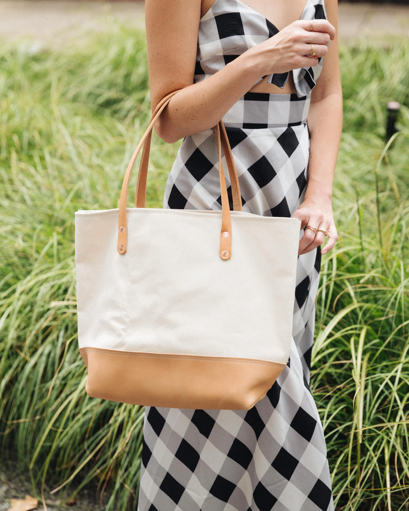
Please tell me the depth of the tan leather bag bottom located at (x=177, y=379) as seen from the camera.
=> 1.34 meters, roughly.
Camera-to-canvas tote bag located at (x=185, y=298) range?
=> About 1.32 meters from the camera.
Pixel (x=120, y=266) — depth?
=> Somewhere near 1.35 meters.
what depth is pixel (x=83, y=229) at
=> 1.40 meters.
